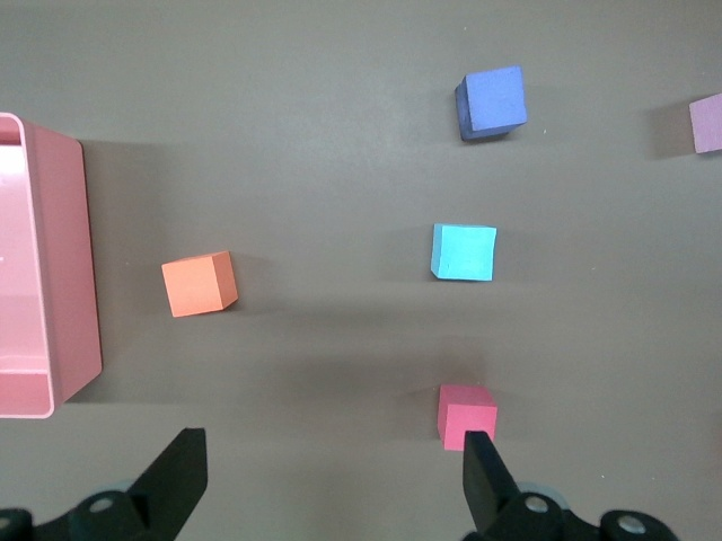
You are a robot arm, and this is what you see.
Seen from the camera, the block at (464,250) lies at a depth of 48.1 centimeters.
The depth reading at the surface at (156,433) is 58.7 centimeters.
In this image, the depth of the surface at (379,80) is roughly 51.1 centimeters.
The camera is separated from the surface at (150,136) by 52.6 centimeters.
